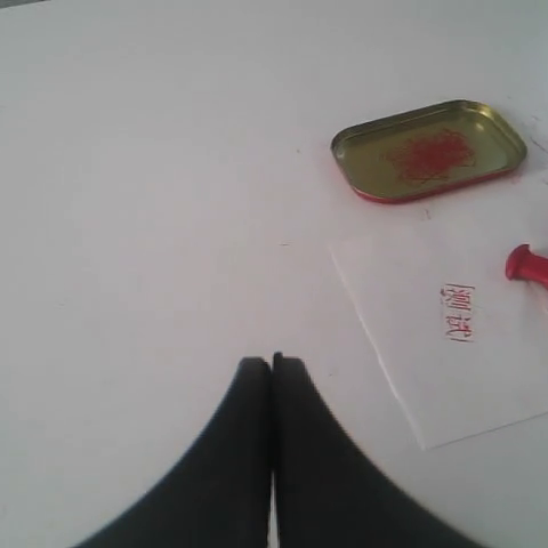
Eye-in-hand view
In reality, the red stamp at x=456, y=296 is 1.7 cm wide.
From where the picture was taken, the red stamp at x=456, y=296 is about 33.3 cm away.
